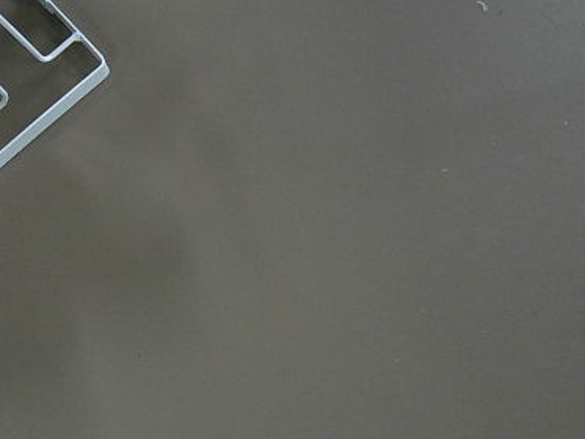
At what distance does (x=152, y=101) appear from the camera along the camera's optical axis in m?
0.43

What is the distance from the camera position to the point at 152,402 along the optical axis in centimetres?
38.8

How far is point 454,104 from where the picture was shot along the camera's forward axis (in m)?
0.43

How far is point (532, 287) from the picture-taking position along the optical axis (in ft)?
1.35

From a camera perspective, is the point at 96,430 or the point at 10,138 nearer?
the point at 96,430

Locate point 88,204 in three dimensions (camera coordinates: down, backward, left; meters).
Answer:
(-0.009, -0.412, 0.118)

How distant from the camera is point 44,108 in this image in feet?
1.39

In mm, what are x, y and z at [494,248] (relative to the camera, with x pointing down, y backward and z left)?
(16, -415, -110)

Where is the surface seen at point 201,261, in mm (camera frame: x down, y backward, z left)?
(23, -407, 51)

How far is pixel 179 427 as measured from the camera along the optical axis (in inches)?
15.21

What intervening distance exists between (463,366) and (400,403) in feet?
0.13

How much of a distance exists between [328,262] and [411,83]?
117 mm

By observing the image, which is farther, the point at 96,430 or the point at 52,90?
the point at 52,90

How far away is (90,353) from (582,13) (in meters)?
0.35

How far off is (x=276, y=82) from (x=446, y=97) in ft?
0.32

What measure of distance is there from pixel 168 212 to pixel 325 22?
148mm

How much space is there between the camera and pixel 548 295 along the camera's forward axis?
1.346 feet

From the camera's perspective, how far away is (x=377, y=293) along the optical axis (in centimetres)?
40.7

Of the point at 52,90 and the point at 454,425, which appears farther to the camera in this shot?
the point at 52,90

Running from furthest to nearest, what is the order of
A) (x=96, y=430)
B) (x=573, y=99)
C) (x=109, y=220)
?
(x=573, y=99), (x=109, y=220), (x=96, y=430)

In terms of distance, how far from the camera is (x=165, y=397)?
0.39 meters

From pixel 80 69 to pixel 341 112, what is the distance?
0.16 m

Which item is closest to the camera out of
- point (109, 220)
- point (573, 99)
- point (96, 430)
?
point (96, 430)
